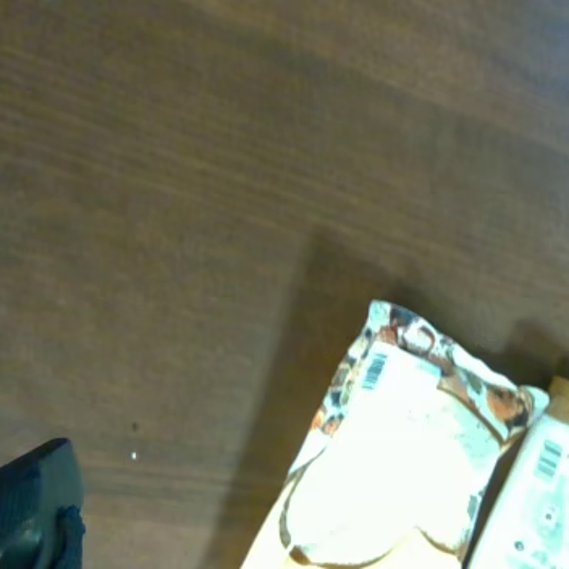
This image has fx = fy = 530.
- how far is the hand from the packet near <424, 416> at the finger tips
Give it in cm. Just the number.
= 22.2
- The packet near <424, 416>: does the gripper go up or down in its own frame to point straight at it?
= down
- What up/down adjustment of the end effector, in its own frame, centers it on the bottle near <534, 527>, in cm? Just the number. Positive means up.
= -21.1
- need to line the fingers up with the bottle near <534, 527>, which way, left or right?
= right
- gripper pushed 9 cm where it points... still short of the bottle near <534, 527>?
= yes
